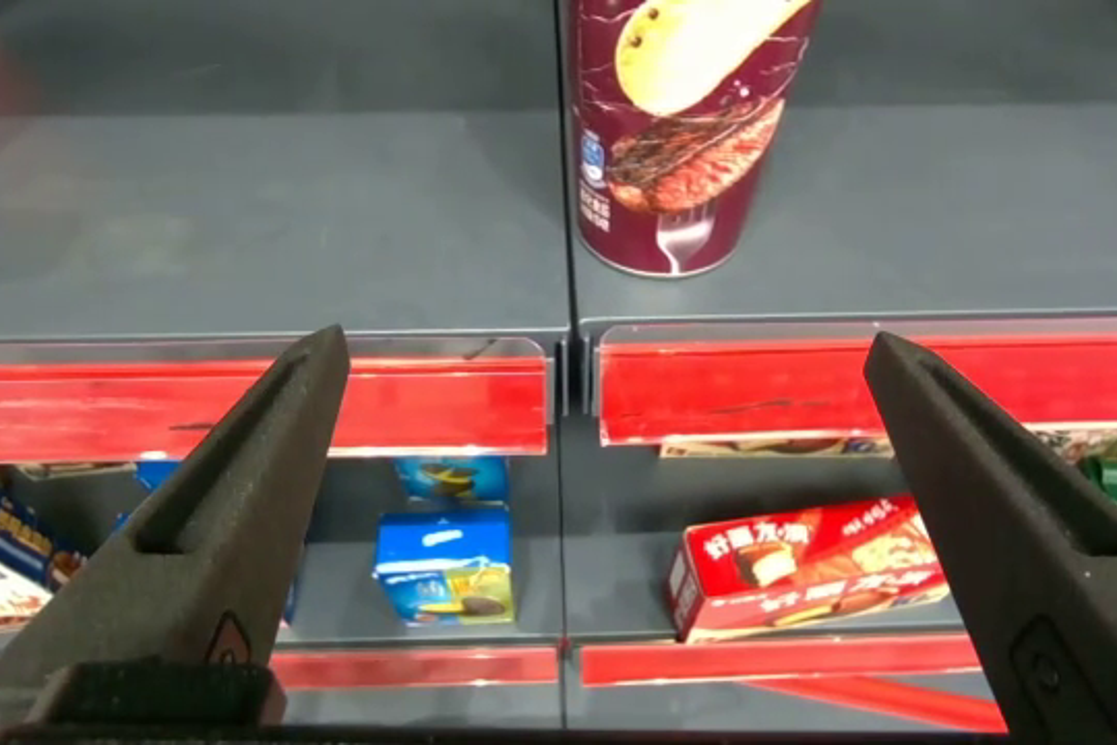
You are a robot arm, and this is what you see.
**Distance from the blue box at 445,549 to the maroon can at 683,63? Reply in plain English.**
Going straight from the maroon can at 683,63 to the blue box at 445,549 covers 38.5 cm.

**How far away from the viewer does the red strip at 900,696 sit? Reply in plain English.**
The red strip at 900,696 is at a depth of 80.8 cm.

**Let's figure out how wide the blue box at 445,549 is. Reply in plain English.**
The true width of the blue box at 445,549 is 9.6 cm.

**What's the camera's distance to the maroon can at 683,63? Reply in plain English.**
The maroon can at 683,63 lies at roughly 19.7 cm from the camera.

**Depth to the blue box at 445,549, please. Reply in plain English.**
The estimated depth of the blue box at 445,549 from the camera is 48.9 cm.

